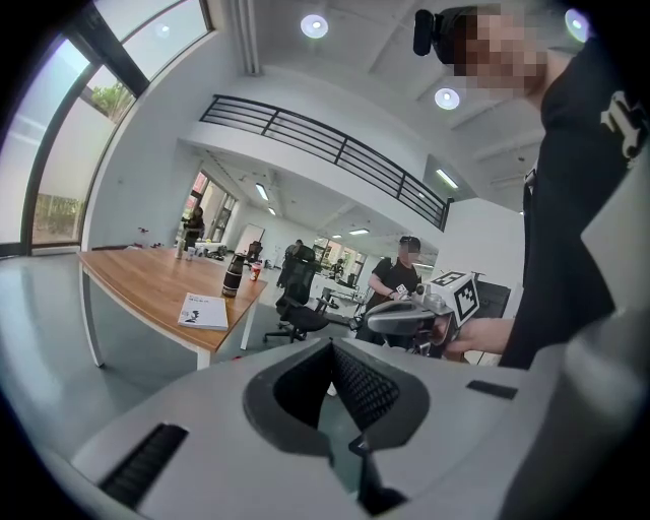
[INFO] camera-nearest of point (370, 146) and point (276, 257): point (370, 146)
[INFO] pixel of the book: (204, 312)
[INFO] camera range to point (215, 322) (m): 0.50
